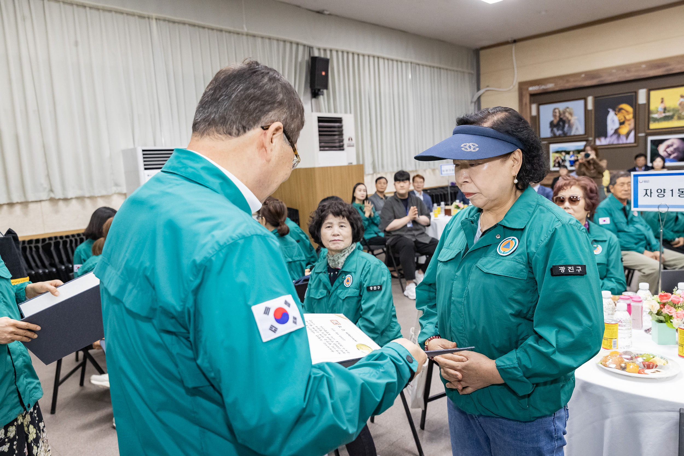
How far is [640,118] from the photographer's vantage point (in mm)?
8383

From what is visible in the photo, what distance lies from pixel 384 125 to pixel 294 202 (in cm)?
257

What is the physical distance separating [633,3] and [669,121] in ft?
7.13

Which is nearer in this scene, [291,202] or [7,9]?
[7,9]

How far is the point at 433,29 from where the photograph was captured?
852 cm

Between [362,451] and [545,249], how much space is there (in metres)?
1.30

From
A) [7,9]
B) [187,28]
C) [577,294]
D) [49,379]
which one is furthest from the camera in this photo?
[187,28]

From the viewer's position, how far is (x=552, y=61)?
9.20m

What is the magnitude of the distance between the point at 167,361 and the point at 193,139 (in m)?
0.42

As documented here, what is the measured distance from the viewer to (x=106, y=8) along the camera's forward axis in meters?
5.04

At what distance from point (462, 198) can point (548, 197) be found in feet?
6.60

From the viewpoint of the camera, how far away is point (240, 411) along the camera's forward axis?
666 millimetres

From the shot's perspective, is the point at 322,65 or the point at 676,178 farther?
the point at 322,65

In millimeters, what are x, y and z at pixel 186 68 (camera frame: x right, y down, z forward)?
(-2015, -2066, 5789)

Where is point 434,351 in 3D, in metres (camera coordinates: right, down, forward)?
(0.24, 0.31, 1.13)

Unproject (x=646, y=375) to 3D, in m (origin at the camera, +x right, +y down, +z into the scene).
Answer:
(1.08, 0.52, 1.59)

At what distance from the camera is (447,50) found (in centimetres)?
952

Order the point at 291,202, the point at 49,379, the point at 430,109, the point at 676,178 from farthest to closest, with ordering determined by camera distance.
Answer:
the point at 430,109, the point at 291,202, the point at 49,379, the point at 676,178

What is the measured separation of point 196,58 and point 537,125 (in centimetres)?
717

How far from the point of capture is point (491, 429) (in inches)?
53.4

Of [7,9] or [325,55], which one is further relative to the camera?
[325,55]

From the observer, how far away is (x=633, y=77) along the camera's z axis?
325 inches

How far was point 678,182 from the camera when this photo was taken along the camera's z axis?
257cm
